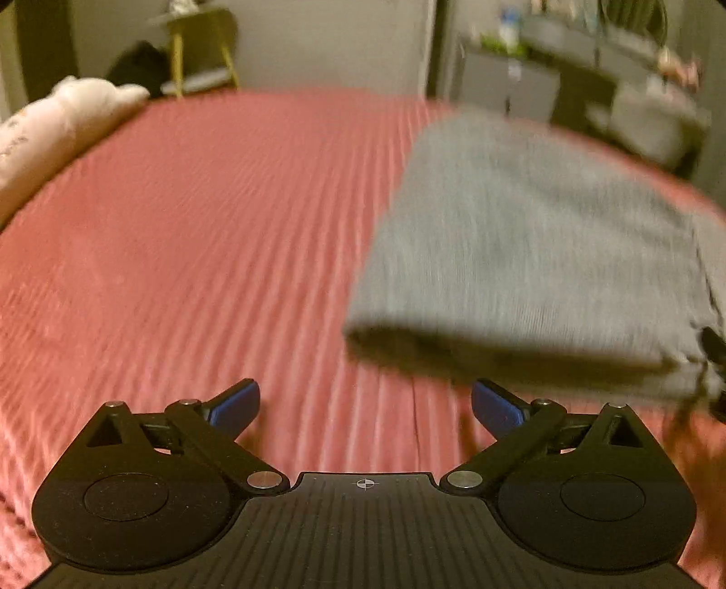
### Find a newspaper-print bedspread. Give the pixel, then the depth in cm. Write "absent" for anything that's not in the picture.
absent

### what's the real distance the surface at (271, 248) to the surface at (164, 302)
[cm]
That's roughly 9.0 centimeters.

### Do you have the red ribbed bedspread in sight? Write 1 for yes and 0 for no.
1

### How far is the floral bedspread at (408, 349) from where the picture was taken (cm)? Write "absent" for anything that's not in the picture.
absent

